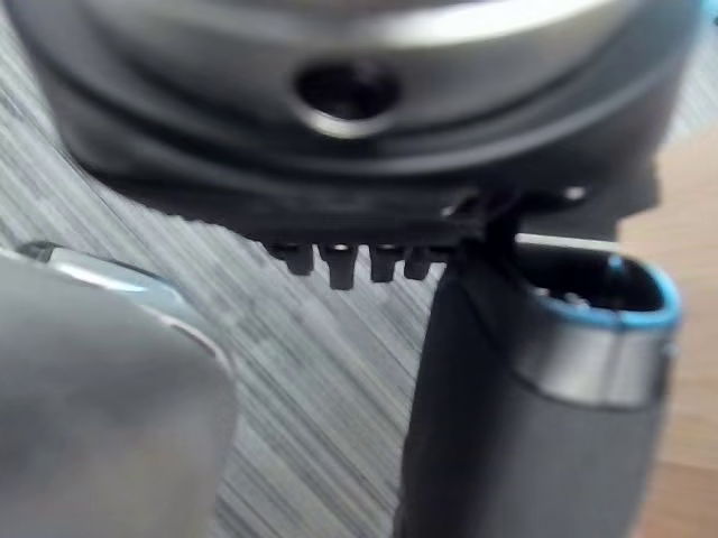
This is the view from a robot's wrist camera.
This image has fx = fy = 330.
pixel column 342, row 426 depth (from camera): 23.0 inches
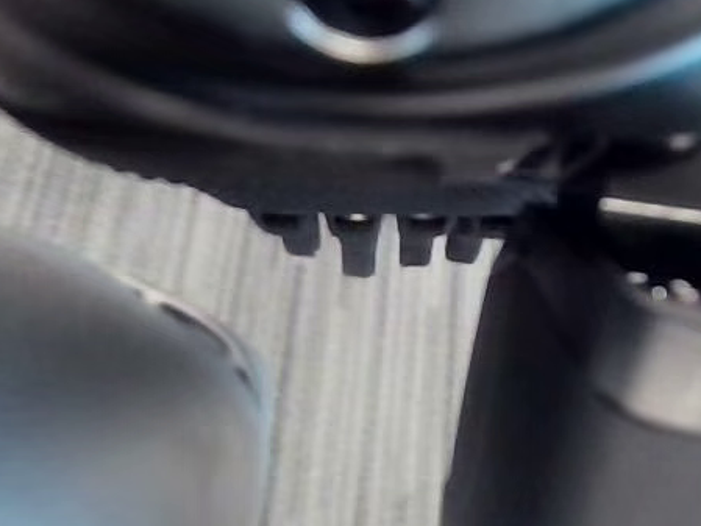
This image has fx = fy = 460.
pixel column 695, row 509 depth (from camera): 1.6 inches
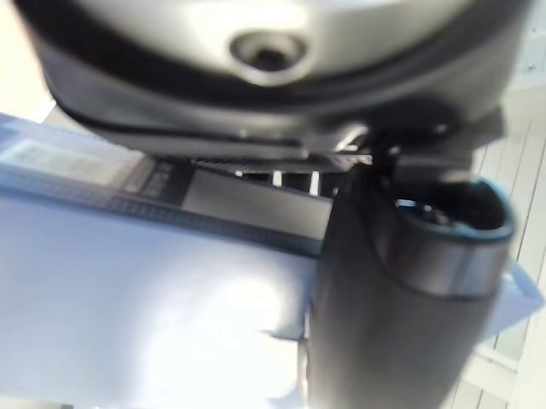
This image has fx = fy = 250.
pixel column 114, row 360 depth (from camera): 4.1 inches
